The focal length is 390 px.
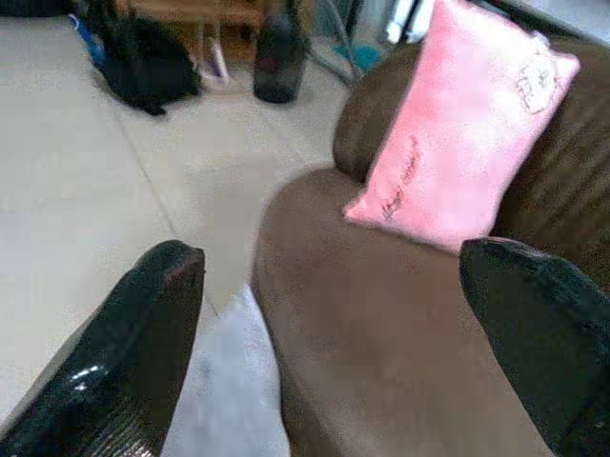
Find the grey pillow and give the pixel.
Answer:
(230, 401)

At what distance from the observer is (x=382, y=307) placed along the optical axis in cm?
57.7

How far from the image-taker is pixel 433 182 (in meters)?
0.625

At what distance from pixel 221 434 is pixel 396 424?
0.217 m

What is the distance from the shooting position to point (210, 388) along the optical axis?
0.508m

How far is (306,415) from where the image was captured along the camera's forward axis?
52.5 cm

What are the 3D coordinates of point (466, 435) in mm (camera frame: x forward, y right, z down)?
(485, 206, 268)

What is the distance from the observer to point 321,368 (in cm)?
52.5

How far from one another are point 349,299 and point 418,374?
0.459 ft

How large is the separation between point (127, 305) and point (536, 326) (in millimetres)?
76

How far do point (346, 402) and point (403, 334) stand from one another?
126mm

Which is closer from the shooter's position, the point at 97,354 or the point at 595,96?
the point at 97,354

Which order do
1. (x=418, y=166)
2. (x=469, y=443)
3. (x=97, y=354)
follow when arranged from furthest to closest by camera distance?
(x=418, y=166) > (x=469, y=443) > (x=97, y=354)

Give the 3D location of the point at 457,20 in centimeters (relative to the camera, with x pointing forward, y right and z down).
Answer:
(59.3, 23.9, -31.7)

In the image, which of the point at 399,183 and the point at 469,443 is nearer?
the point at 469,443

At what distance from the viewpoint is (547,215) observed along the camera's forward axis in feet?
2.267

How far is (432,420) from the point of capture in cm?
48.9

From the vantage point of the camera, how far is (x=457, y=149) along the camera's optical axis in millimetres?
611
